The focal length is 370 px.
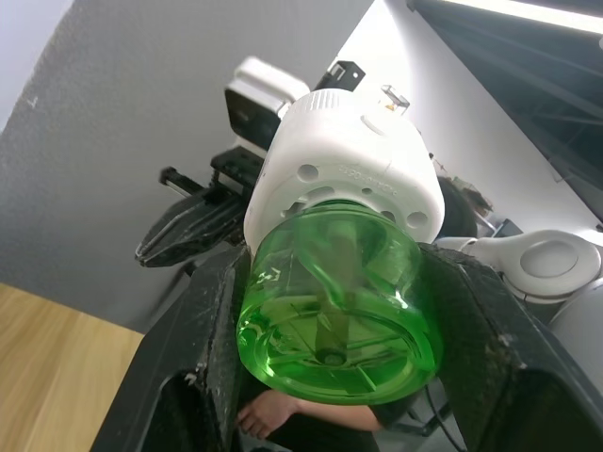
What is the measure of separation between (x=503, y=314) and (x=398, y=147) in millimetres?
56

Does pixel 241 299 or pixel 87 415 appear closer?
pixel 241 299

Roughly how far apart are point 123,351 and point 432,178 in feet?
1.630

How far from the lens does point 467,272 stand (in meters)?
0.076

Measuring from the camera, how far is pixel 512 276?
0.274 meters

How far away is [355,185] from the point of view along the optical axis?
0.314ft

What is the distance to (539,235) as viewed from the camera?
0.890ft

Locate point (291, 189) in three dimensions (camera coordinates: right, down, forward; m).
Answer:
(-0.003, -0.009, 0.099)

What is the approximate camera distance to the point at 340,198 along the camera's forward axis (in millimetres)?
97

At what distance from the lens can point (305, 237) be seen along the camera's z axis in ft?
0.280

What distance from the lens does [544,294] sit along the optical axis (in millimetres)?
257

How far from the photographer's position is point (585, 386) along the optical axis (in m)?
0.057

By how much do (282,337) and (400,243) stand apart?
3.4 cm

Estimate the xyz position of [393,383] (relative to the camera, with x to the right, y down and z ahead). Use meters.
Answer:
(0.020, 0.036, 0.084)

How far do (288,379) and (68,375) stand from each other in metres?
0.428

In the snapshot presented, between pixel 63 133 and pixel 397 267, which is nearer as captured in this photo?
pixel 397 267

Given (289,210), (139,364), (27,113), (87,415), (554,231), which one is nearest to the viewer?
(139,364)

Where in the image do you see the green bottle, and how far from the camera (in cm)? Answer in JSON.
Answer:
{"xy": [330, 315], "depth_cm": 7.4}
